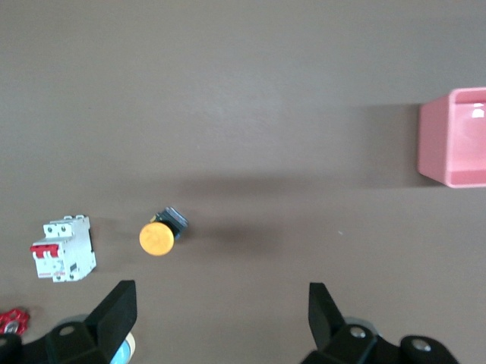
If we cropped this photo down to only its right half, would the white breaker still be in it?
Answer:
no
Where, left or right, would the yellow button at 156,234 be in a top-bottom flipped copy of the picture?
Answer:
left
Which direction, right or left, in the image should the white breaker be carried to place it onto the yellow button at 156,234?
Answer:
right
